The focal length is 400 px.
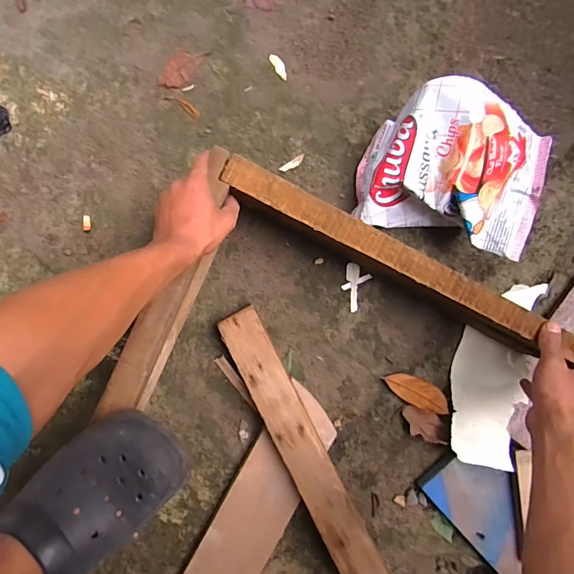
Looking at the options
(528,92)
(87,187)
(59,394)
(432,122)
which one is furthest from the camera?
(528,92)

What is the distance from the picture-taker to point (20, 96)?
543mm

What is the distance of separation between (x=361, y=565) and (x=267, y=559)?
0.143 meters

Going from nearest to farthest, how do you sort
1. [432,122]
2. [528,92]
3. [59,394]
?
[59,394], [432,122], [528,92]

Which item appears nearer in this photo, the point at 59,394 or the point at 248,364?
the point at 59,394

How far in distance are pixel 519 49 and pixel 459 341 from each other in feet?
1.500

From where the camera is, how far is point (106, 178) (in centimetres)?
56.8

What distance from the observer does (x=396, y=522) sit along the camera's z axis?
0.654m

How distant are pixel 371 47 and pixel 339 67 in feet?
0.185

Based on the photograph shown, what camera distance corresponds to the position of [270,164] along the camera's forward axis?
0.591 m

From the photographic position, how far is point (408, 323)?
2.084 ft

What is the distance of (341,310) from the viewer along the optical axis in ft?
2.019

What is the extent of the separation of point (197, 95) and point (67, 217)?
0.862ft

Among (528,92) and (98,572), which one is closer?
(98,572)

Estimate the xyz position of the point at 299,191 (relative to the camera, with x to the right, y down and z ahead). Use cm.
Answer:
(1.4, -11.5, 48.3)

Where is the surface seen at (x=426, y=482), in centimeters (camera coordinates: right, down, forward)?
(21.2, 30.0, 63.7)

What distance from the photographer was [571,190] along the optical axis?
63.2 cm

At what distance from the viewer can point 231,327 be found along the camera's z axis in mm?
556

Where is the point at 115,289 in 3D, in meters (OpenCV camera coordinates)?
(-0.130, 0.002, 0.292)

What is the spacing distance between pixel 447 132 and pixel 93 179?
1.601ft

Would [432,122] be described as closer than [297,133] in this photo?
Yes

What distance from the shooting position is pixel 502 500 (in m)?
0.644

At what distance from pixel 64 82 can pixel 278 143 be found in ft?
1.060
